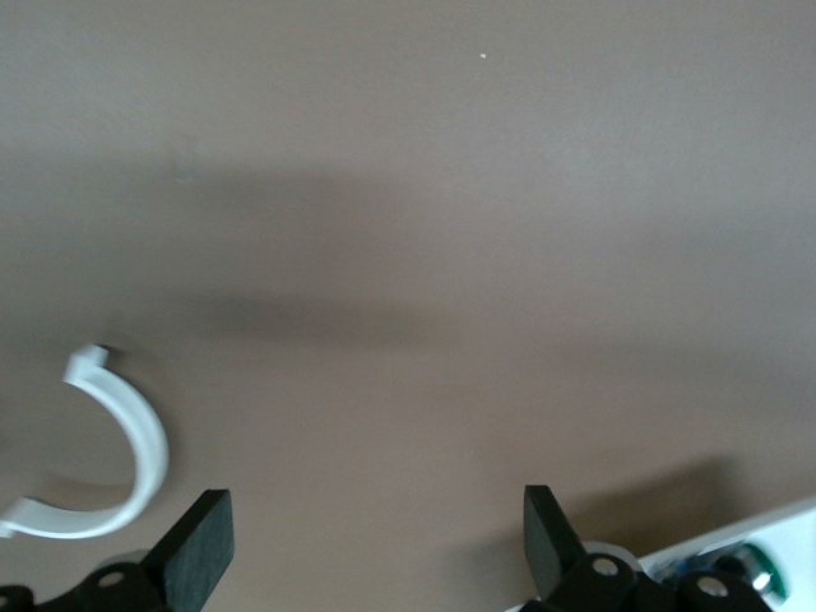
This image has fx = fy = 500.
[INFO] the white curved strip at <32, 517> side relative to gripper (left/right): left
[INFO] tool tip to the white curved strip at <32, 517> along axis: 24.5 centimetres
[INFO] wrist cam up-down from the tool axis to the white curved strip at <32, 517>: down by 13.6 centimetres
